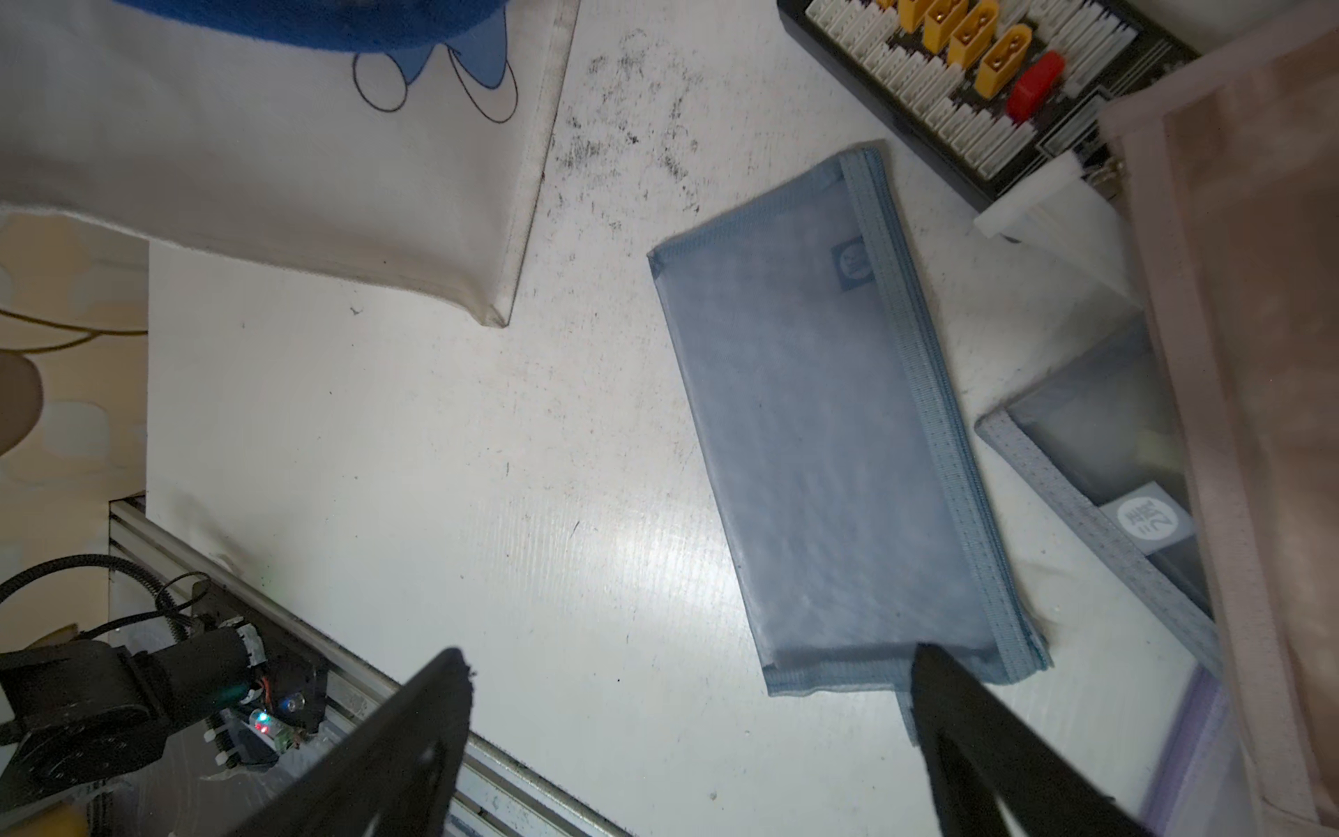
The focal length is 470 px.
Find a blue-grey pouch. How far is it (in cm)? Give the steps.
Position in the image: (872, 565)
Opposite edges: (713, 489), (957, 407)
Size in the image = √((957 - 713)² + (489 - 407)²) = 257 px
Physical size ≈ 11.8 cm
Distance = focal length · physical size / size in the image = 470 · 11.8 / 257 = 21.6 cm
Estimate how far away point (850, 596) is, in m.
0.222
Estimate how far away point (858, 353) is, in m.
0.216
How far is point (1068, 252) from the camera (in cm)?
16.3
